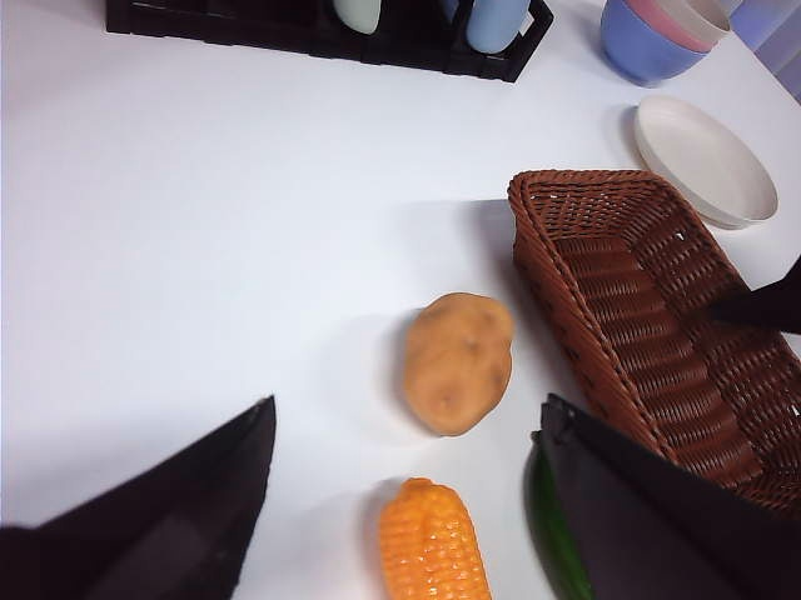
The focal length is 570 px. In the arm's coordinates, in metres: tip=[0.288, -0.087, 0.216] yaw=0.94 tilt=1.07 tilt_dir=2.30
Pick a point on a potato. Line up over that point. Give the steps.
Potato: at (457, 369)
Where the gripper would land: (267, 589)
Offset right in the picture ≈ 0.080 m
Offset up in the picture ≈ 0.106 m
Picture right, in the arm's axes = (cos(yaw), sin(yaw)) = (cos(0.94), sin(0.94)) = (0.590, 0.808)
Picture up, in the arm's axes = (-sin(yaw), cos(yaw)) = (-0.808, 0.590)
Move = offset right · picture right + offset up · picture up = 0.080 · (0.590, 0.808) + 0.106 · (-0.808, 0.590) = (-0.038, 0.127) m
New position = tip + move = (0.288, -0.087) + (-0.038, 0.127) = (0.250, 0.040) m
Distance to move = √((-0.038)² + 0.127²) = 0.133 m
Lined up to begin with (within 0.02 m)? 0.133 ≥ 0.02, so no
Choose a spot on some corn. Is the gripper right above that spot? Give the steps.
Corn: at (427, 536)
Where the gripper would land: (267, 589)
Offset right in the picture ≈ 0.060 m
Offset up in the picture ≈ 0.016 m
Picture right, in the arm's axes = (cos(yaw), sin(yaw)) = (cos(0.94), sin(0.94)) = (0.590, 0.808)
Picture up, in the arm's axes = (-sin(yaw), cos(yaw)) = (-0.808, 0.590)
Move = offset right · picture right + offset up · picture up = 0.060 · (0.590, 0.808) + 0.016 · (-0.808, 0.590) = (0.022, 0.058) m
New position = tip + move = (0.288, -0.087) + (0.022, 0.058) = (0.310, -0.029) m
Distance to move = √(0.022² + 0.058²) = 0.062 m
Lined up (within 0.02 m)? 0.062 ≥ 0.02, so no
